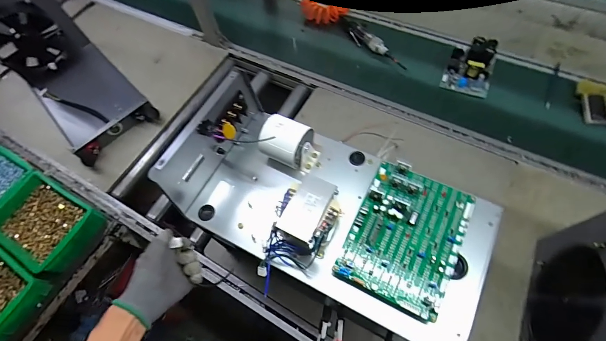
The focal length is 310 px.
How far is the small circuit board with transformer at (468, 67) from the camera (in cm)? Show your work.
Opposite edges: (475, 36), (463, 93)
Physical size ≈ 17.7 cm
Size in the image = sqrt((475 - 463)^2 + (93 - 36)^2) = 58 px
Distance from the camera = focal length * physical size / size in the image = 310 * 17.7 / 58 = 94.6 cm
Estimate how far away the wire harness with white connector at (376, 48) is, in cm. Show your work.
Opposite edges: (347, 26), (407, 69)
Physical size ≈ 24.4 cm
Size in the image = sqrt((407 - 347)^2 + (69 - 26)^2) = 74 px
Distance from the camera = focal length * physical size / size in the image = 310 * 24.4 / 74 = 102.2 cm
